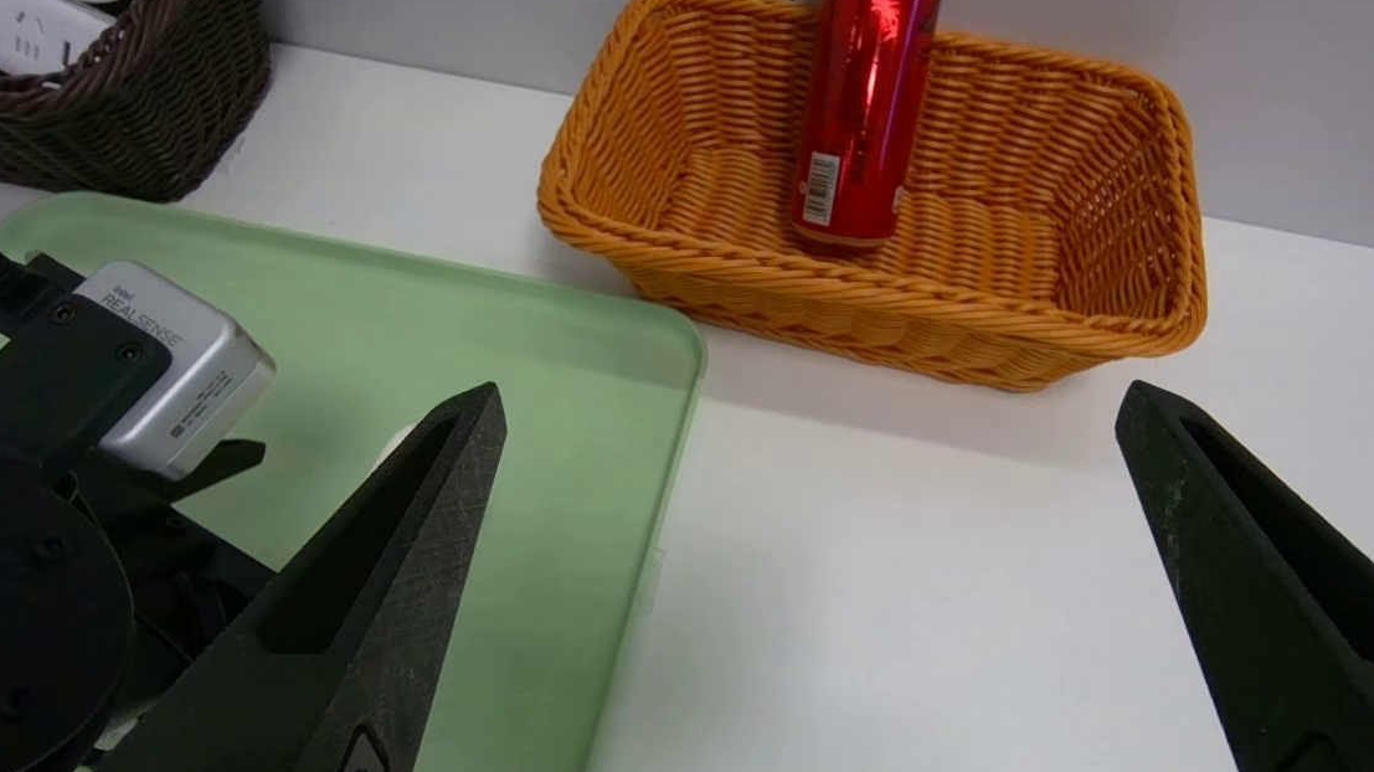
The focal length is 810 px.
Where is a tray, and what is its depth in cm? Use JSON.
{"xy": [387, 328], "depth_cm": 41.5}
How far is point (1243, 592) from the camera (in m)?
0.084
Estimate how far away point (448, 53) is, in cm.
51.9
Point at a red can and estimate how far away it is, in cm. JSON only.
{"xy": [862, 212], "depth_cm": 41.0}
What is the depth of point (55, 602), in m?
0.157
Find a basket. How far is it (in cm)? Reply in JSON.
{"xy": [1033, 281], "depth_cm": 44.5}
